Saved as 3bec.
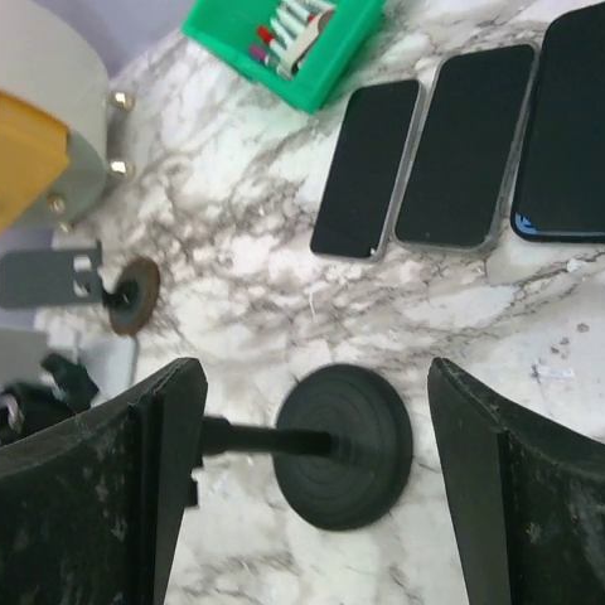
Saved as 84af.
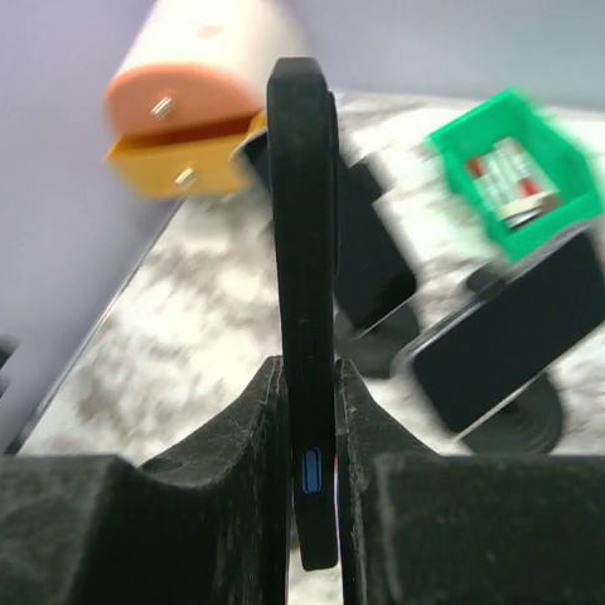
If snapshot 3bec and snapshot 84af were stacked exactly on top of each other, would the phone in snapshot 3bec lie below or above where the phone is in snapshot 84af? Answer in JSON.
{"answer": "above"}

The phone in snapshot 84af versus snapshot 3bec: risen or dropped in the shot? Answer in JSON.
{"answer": "dropped"}

